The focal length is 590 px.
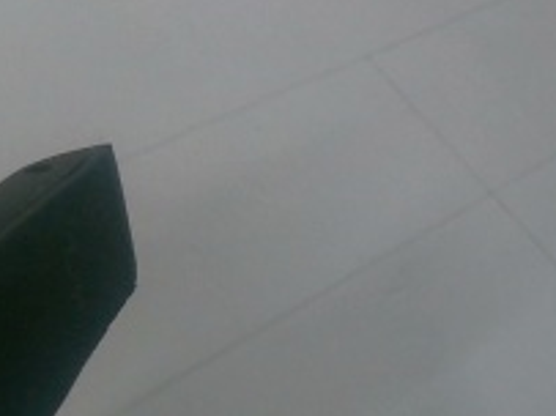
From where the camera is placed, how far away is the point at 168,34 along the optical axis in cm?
29.3

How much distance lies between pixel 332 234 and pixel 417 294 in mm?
40

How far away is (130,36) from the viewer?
0.293 meters

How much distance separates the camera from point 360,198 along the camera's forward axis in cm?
23.6

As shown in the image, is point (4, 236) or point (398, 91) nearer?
point (4, 236)

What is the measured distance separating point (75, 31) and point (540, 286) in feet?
0.776

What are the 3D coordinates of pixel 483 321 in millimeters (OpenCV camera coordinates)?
(74, 41, 205)

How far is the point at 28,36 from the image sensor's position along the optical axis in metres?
0.294

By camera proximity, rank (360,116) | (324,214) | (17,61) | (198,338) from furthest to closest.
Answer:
(17,61) → (360,116) → (324,214) → (198,338)

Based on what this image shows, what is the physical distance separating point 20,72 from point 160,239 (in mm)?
110

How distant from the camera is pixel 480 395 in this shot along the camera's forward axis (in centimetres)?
19.1

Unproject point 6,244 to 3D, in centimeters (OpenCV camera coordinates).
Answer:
(-2.8, 0.4, 6.9)

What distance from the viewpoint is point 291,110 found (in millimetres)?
263

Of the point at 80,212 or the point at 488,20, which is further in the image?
the point at 488,20

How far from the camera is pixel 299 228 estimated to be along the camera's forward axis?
0.230 metres

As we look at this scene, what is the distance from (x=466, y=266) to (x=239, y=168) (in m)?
0.099

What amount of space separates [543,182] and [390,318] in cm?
9.2

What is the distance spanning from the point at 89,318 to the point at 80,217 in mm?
13

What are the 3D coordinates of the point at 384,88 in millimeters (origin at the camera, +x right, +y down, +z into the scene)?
(49, -55, 268)

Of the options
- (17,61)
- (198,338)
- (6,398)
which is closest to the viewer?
(6,398)

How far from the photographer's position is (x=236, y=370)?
0.660ft

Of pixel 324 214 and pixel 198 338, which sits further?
pixel 324 214

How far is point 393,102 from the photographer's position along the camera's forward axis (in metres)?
0.264
